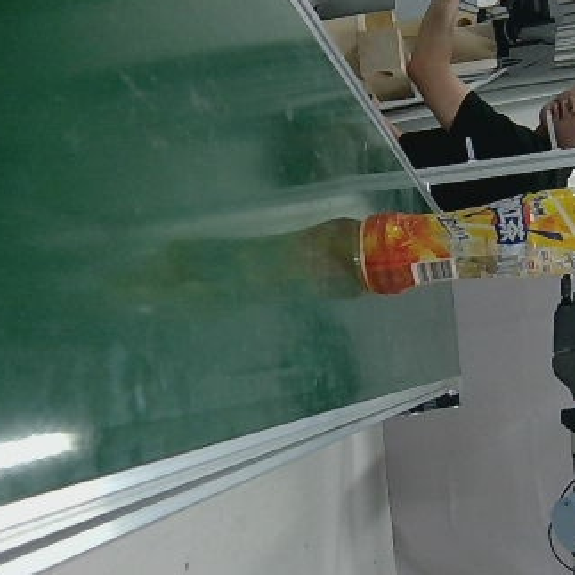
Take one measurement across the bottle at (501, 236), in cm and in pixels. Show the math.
Physical span ≈ 6.1 cm
Opposite edges: (497, 202), (507, 274)
Span in pixels = √((507 − 497)² + (274 − 202)²) = 73 px
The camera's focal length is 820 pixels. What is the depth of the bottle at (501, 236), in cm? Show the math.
Depth = focal length × physical span ÷ span in pixels = 820 × 6.1 ÷ 73 = 68.5 cm
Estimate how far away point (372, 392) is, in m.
0.64
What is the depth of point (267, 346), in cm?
38.3
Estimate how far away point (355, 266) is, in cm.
60.8
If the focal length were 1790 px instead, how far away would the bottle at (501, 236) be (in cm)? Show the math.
Depth = focal length × physical span ÷ span in pixels = 1790 × 6.1 ÷ 73 = 149.6 cm
